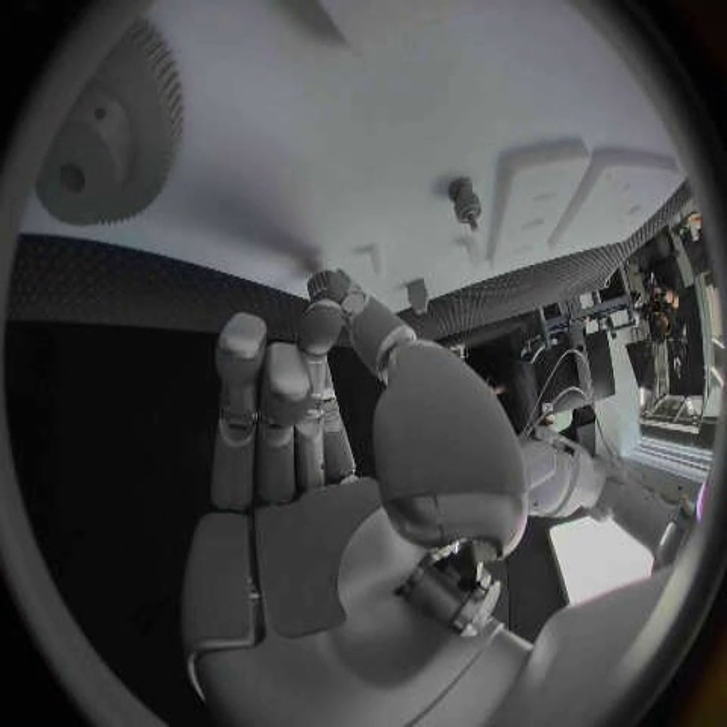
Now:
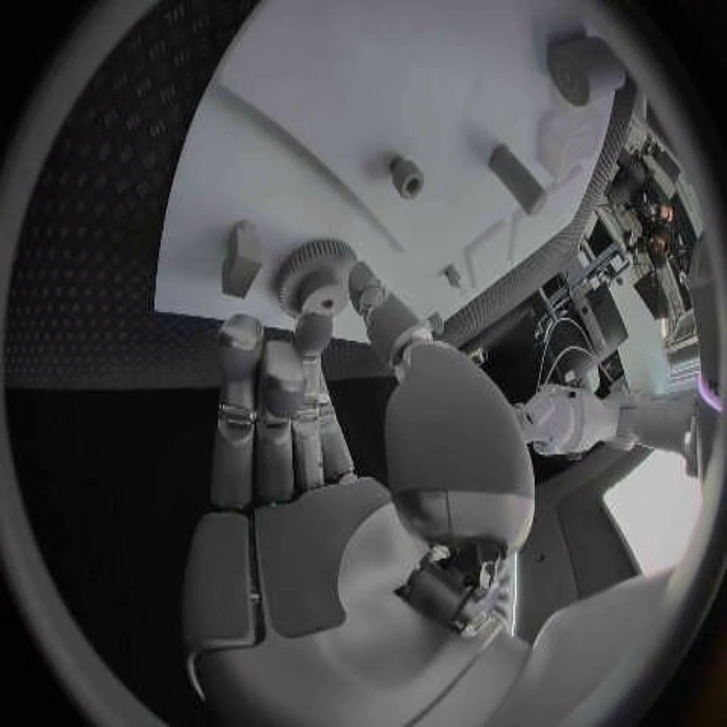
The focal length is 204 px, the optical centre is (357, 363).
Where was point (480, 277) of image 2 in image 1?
[504, 247]
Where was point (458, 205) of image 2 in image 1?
out of view
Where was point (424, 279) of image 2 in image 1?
[403, 187]
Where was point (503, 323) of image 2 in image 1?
[492, 328]
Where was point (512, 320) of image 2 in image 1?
[502, 328]
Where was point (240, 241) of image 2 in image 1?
moved
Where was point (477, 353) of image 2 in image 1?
[459, 349]
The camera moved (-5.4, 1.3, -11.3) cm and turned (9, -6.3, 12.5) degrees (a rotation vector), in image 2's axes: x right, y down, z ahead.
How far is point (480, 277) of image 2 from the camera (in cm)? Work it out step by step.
In image 1: (504, 247)
Lens distortion: too large to triangulate
Depth: about 24.7 cm
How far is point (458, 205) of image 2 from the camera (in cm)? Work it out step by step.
In image 1: out of view, so can't triangulate
Depth: about 12.3 cm
